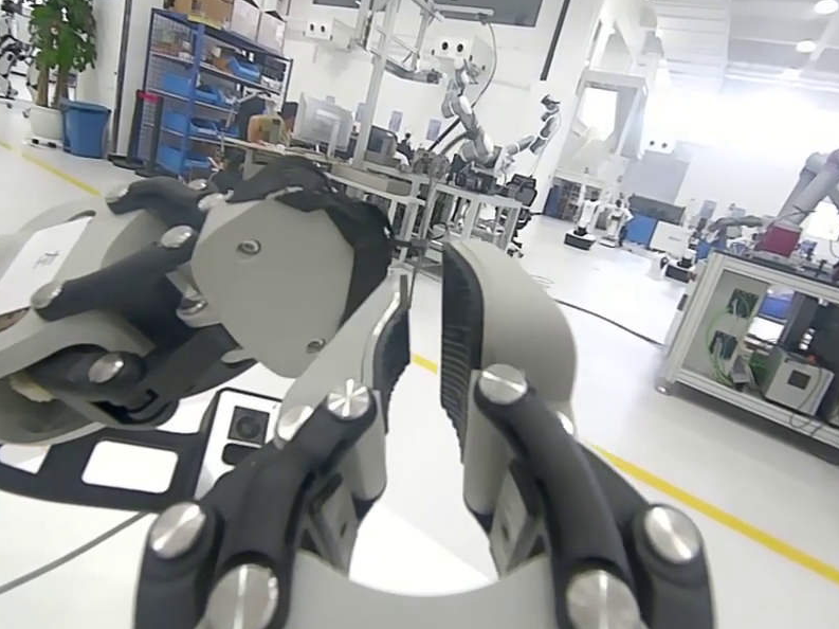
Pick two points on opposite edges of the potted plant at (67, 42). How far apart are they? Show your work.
Physical span ≈ 50.5 cm
Opposite edges: (31, 44), (95, 42)
Span in the image = √((95 - 31)² + (44 - 42)²) = 64 px
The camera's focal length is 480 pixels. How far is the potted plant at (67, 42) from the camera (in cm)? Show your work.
Distance = focal length · physical span / span in the image = 480 · 50.5 / 64 = 378.8 cm
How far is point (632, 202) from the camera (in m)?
6.49
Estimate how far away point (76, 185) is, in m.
3.58
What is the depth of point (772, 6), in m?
5.48
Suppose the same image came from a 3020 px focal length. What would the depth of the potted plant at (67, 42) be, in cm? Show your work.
Distance = focal length · physical span / span in the image = 3020 · 50.5 / 64 = 2383.0 cm
